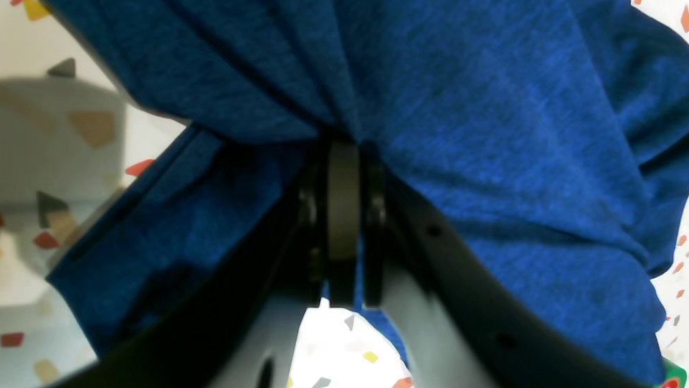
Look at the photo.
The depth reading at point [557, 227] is 0.14 m.
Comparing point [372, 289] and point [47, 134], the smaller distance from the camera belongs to point [372, 289].
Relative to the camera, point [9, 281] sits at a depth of 0.12 m.
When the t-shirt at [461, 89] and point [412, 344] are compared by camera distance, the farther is the t-shirt at [461, 89].
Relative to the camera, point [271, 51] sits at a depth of 0.11 m.
